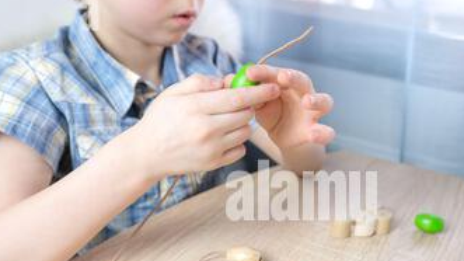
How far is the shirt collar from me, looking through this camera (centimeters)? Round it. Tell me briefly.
Maybe 58 cm.

